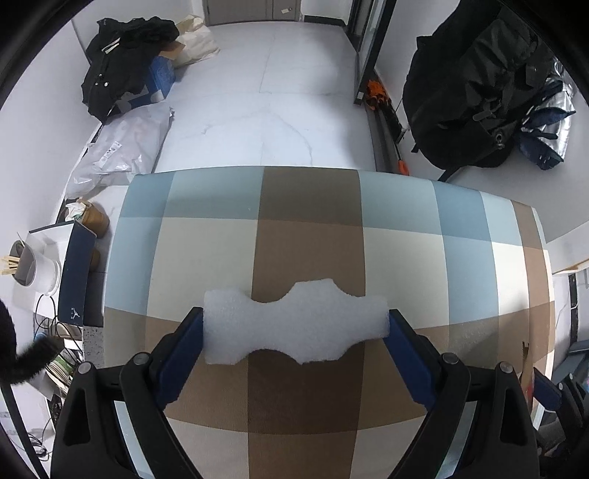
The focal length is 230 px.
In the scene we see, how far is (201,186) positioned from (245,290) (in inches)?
2.87

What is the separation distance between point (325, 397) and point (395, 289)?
74 millimetres

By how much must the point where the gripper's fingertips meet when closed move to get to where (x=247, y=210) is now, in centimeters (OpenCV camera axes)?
(-2.7, -5.9, 0.1)

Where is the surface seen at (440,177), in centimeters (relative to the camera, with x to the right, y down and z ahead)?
(38.7, -19.7, 48.5)

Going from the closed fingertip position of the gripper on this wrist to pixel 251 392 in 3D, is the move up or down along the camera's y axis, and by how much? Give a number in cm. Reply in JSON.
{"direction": "down", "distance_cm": 4.0}

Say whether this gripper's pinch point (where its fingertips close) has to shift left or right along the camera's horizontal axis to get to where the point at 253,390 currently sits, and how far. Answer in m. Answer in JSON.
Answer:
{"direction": "left", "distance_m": 0.021}

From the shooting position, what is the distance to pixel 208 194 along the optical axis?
0.436ft

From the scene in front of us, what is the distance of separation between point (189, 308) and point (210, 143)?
712mm

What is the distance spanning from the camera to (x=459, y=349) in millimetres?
114

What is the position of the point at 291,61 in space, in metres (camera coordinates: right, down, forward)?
(-0.011, -0.986, 0.868)

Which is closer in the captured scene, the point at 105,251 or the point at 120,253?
the point at 120,253

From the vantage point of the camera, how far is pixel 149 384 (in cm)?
5.4

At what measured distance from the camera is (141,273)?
0.116m

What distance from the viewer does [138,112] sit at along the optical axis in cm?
56.5

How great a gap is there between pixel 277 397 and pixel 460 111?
0.403 metres

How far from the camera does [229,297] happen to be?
0.343ft

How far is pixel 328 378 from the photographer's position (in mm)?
108

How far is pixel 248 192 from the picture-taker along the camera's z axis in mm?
135

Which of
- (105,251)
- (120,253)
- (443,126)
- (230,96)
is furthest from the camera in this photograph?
(230,96)

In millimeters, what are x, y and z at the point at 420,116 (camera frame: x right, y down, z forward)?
(240, -255, 321)

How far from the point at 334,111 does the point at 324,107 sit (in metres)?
0.040

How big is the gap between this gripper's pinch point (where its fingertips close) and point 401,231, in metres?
0.084

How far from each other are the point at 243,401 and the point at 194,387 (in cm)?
2.8

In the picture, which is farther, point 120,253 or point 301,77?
point 301,77

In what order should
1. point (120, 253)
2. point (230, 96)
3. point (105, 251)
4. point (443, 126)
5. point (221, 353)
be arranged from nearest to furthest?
point (221, 353) → point (120, 253) → point (443, 126) → point (105, 251) → point (230, 96)

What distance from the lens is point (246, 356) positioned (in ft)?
0.357

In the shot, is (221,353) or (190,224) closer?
(221,353)
